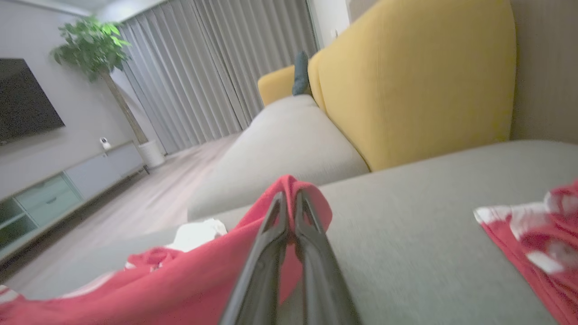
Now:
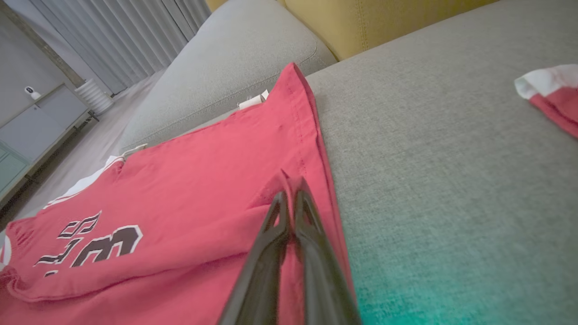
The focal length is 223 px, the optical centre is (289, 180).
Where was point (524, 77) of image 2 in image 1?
[476, 210]
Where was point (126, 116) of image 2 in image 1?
[174, 174]
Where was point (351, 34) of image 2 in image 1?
[379, 153]
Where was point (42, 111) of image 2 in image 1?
[108, 159]
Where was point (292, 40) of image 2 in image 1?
[334, 148]
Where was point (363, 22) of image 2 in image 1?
[388, 147]
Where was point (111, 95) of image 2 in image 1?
[164, 154]
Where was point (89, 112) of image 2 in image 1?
[144, 165]
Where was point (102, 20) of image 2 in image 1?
[177, 98]
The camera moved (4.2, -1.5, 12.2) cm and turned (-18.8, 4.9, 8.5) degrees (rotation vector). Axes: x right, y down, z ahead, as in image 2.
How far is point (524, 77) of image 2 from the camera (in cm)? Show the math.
Match in image 1: (476, 210)
Lens distortion: too large to triangulate
Estimated depth ≈ 12.3 cm
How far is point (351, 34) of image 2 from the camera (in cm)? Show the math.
Match in image 1: (379, 153)
Lens distortion: small
With the camera's turn undone = (379, 153) rotated by (18.8, -4.9, -8.5) degrees = (355, 62)
Shift in y = 62 - 34 = 28 px
Pixels from centre = 62 - 180 = -118 px
Depth = (focal length · move down - pixels from centre · move ahead) / shift = (223 · (-1.5) - (-118) · 12.2) / 28 = (-334.5 - (-1439.6)) / 28 = 1105.1 / 28 = 39.5 cm
